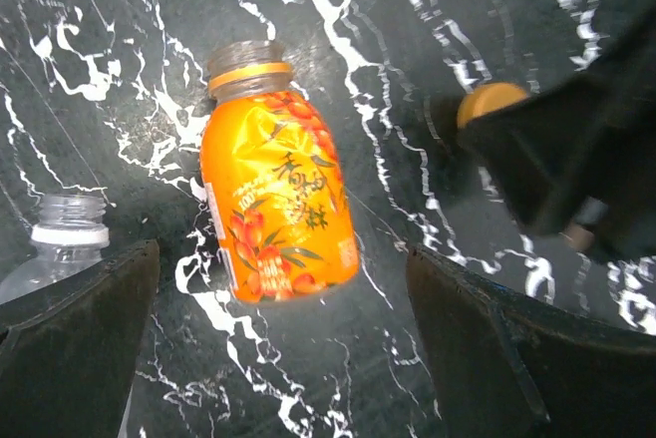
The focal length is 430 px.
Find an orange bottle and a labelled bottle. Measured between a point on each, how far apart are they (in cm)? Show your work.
Orange bottle: at (269, 161), depth ≈ 17.9 cm
Labelled bottle: at (70, 233), depth ≈ 18.2 cm
Difference in the image plane ≈ 9.0 cm
Depth difference = 18.2 − 17.9 = 0.3 cm
Straight-line distance = √(difference in the image plane² + depth difference²) = √(9.0² + 0.3²) = 9.0 cm
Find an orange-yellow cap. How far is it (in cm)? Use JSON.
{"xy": [501, 93], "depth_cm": 22.6}
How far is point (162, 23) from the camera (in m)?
0.221
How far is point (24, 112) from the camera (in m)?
0.213
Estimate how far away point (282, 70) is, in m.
0.191
